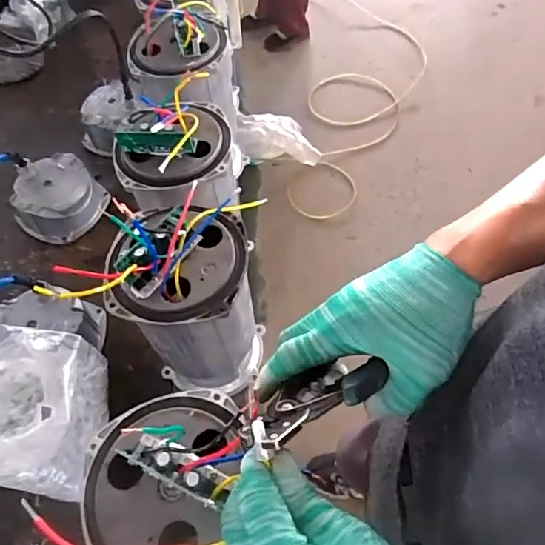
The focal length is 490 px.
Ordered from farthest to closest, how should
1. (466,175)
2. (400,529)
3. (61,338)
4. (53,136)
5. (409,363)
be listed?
1. (466,175)
2. (53,136)
3. (61,338)
4. (400,529)
5. (409,363)

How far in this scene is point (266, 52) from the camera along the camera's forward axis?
2385 millimetres

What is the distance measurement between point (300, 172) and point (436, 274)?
1.65m

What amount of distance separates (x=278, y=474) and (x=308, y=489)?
20mm

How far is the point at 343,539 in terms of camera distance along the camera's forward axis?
0.28 m

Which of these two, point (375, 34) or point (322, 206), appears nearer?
point (322, 206)

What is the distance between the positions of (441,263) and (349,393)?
0.11m

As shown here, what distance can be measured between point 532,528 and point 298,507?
122 mm

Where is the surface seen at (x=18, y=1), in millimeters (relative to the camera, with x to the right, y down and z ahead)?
(-558, -594, 1049)

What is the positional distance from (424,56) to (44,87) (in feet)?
6.41

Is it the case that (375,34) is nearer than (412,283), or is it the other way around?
(412,283)

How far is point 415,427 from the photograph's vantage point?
35.0 cm

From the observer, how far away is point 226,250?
1.538ft

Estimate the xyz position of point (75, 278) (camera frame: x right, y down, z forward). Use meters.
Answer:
(-0.304, 0.010, 0.752)

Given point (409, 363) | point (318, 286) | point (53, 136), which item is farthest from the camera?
point (318, 286)

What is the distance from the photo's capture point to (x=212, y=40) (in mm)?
636

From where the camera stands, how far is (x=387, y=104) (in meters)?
2.17

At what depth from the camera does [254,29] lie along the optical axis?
8.538 feet

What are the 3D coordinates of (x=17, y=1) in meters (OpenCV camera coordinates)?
(-0.559, -0.595, 1.048)

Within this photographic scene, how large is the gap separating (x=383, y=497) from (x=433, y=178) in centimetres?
170.7

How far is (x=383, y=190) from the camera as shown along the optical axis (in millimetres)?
1883

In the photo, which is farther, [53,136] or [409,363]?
[53,136]

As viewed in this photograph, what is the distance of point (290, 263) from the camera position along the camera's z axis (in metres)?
1.75
